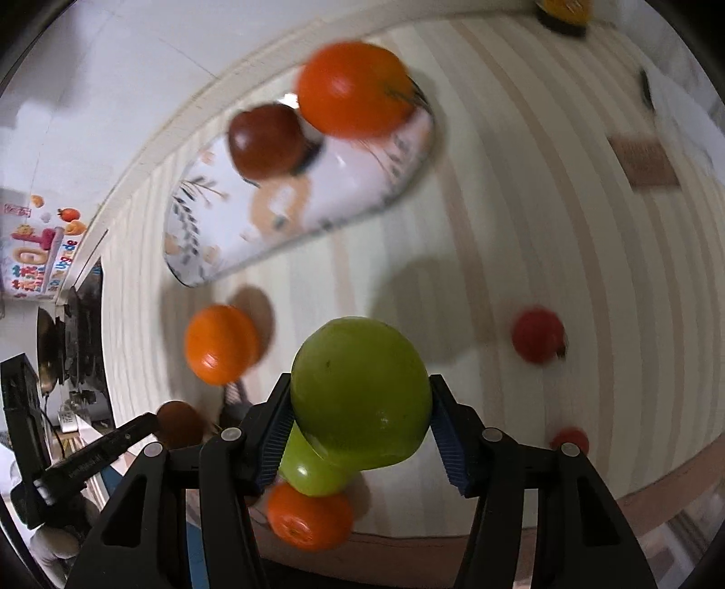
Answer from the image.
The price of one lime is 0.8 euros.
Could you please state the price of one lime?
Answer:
One lime costs 0.8 euros.
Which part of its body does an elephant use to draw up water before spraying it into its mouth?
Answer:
Its trunk.
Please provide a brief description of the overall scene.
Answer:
A black two-fingered gripper holds a round green fruit above a table with a striped, light-coloured surface. Other round, fruit-like items in orange, brown, green and red are spread across the table, and two of them rest on a white piece of tableware with a leafy design. Part of a tiled floor is visible beyond the edge of the table.
The green apple at pixel 360,394 closer than 60 mm to the lens?
Answer:
no
is point 352,206 closer than 250 mm to the camera
Answer:
yes
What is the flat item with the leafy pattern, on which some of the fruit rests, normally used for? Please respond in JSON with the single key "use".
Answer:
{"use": "holding or serving food"}
